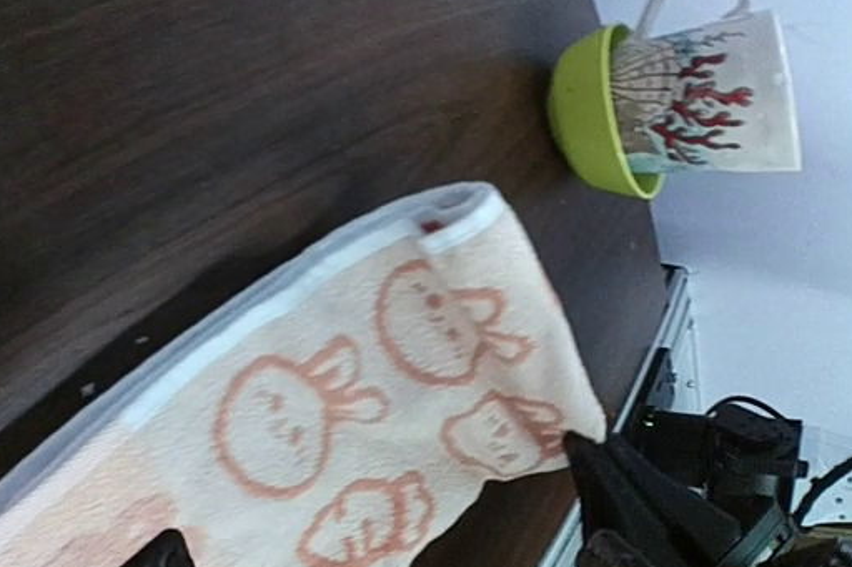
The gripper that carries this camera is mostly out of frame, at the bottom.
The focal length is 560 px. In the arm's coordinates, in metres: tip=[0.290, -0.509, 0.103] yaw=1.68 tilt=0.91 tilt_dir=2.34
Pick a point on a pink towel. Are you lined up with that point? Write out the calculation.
Pink towel: pixel (318, 429)
Spot straight below the gripper: (193, 475)
Gap right in the picture ~ 0.047 m
Gap up in the picture ~ 0.008 m
Picture right, in the arm's axes = (cos(yaw), sin(yaw)) = (cos(1.68), sin(1.68)) = (-0.109, 0.994)
Picture up, in the arm's axes = (-sin(yaw), cos(yaw)) = (-0.994, -0.109)
Move = gap right * picture right + gap up * picture up = 0.047 * (-0.109, 0.994) + 0.008 * (-0.994, -0.109) = (-0.013, 0.046) m
Goal = tip + move = (0.290, -0.509) + (-0.013, 0.046) = (0.277, -0.463) m
Distance to move = sqrt((-0.013)**2 + 0.046**2) = 0.048 m
Lined up (within 0.02 m)? 0.048 >= 0.02, so no
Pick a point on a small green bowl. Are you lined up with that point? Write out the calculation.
Small green bowl: pixel (579, 93)
Spot straight below the gripper: (193, 475)
Gap right in the picture ~ 0.208 m
Gap up in the picture ~ 0.170 m
Picture right, in the arm's axes = (cos(yaw), sin(yaw)) = (cos(1.68), sin(1.68)) = (-0.109, 0.994)
Picture up, in the arm's axes = (-sin(yaw), cos(yaw)) = (-0.994, -0.109)
Move = gap right * picture right + gap up * picture up = 0.208 * (-0.109, 0.994) + 0.170 * (-0.994, -0.109) = (-0.192, 0.188) m
Goal = tip + move = (0.290, -0.509) + (-0.192, 0.188) = (0.098, -0.321) m
Distance to move = sqrt((-0.192)**2 + 0.188**2) = 0.269 m
Lined up (within 0.02 m)? 0.269 >= 0.02, so no
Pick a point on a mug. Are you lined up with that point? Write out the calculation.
Mug: pixel (703, 97)
Spot straight below the gripper: (193, 475)
Gap right in the picture ~ 0.219 m
Gap up in the picture ~ 0.159 m
Picture right, in the arm's axes = (cos(yaw), sin(yaw)) = (cos(1.68), sin(1.68)) = (-0.109, 0.994)
Picture up, in the arm's axes = (-sin(yaw), cos(yaw)) = (-0.994, -0.109)
Move = gap right * picture right + gap up * picture up = 0.219 * (-0.109, 0.994) + 0.159 * (-0.994, -0.109) = (-0.182, 0.200) m
Goal = tip + move = (0.290, -0.509) + (-0.182, 0.200) = (0.108, -0.309) m
Distance to move = sqrt((-0.182)**2 + 0.200**2) = 0.270 m
Lined up (within 0.02 m)? 0.270 >= 0.02, so no
